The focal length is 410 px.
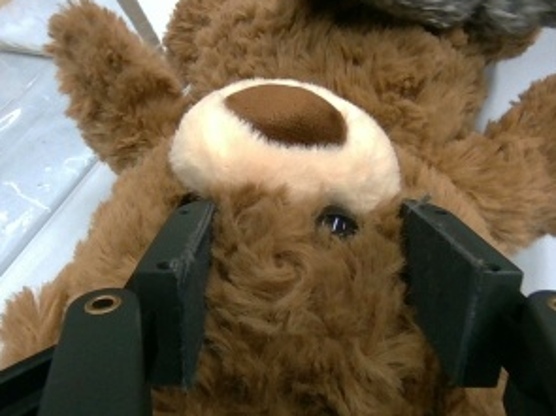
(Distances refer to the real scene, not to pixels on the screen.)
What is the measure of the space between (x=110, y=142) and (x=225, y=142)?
8.9 centimetres

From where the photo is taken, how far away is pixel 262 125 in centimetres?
10.6

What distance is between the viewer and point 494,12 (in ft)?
0.506

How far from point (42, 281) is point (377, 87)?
192mm

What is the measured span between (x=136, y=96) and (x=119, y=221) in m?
0.077

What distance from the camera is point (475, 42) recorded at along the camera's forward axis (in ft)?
0.533

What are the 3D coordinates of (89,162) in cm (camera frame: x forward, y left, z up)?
(26.0, 12.2, 2.9)

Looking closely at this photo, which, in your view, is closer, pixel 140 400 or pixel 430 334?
pixel 140 400

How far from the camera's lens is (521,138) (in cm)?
14.5

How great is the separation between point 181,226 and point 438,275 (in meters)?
0.054

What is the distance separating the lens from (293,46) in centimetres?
16.2

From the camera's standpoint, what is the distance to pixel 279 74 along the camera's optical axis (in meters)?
0.161

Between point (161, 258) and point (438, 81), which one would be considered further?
point (438, 81)

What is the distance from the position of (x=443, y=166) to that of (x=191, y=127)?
0.086m

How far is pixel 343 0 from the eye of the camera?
0.161 meters

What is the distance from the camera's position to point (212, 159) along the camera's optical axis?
0.332 feet

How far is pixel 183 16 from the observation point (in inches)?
7.44

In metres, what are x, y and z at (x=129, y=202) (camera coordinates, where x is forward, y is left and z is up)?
(0.112, 0.041, 0.002)

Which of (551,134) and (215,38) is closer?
(551,134)

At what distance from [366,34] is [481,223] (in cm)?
8.7

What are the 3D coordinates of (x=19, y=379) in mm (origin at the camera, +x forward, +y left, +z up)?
(60, 38, -26)

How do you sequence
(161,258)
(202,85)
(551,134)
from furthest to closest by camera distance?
(202,85), (551,134), (161,258)

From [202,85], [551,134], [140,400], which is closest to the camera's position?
[140,400]
